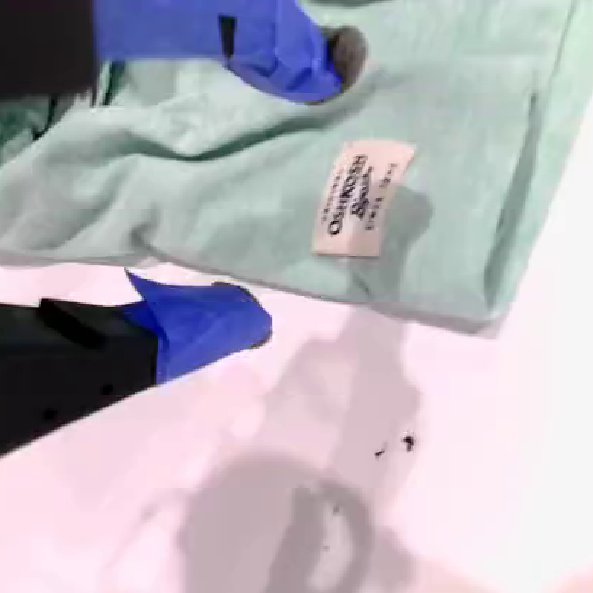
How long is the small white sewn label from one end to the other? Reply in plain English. Roughly 2.9 centimetres.
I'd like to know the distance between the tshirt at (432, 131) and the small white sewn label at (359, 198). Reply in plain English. Around 2.1 centimetres.
